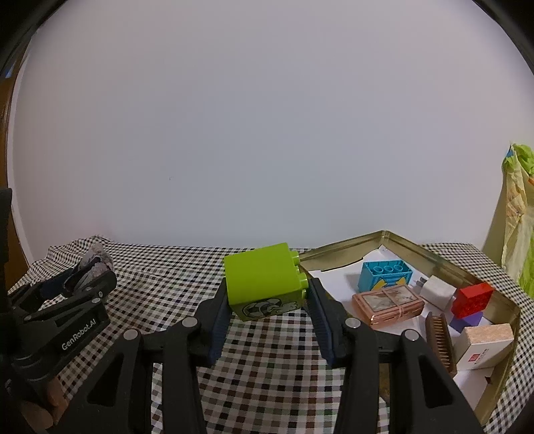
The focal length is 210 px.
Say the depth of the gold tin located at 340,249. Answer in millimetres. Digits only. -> 286
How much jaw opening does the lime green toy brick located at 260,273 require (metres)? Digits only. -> 0.042
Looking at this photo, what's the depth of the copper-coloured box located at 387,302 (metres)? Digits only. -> 0.164
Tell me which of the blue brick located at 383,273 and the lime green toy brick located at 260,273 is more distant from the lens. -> blue brick
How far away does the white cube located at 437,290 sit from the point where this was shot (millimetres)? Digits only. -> 192
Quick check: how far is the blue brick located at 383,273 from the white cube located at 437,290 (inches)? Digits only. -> 3.5
